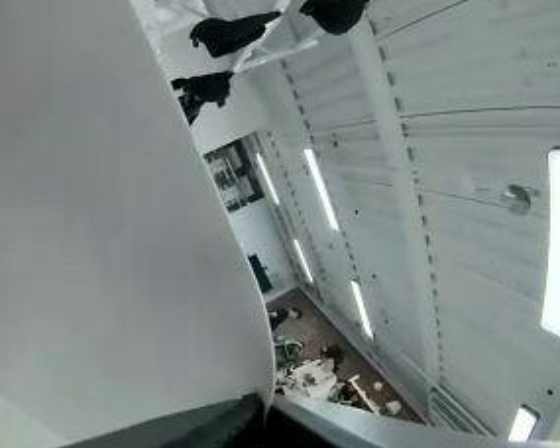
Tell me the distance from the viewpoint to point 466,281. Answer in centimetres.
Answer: About 255.8 cm from the camera.
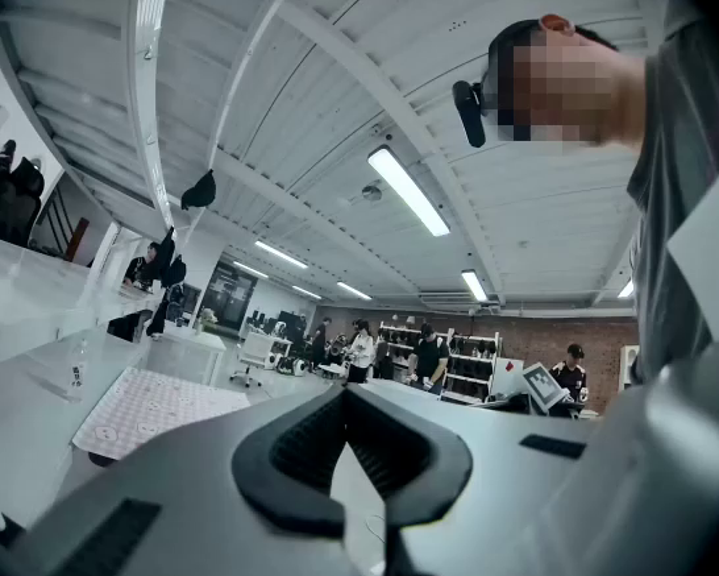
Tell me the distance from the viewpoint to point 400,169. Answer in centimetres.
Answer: About 143.5 cm from the camera.
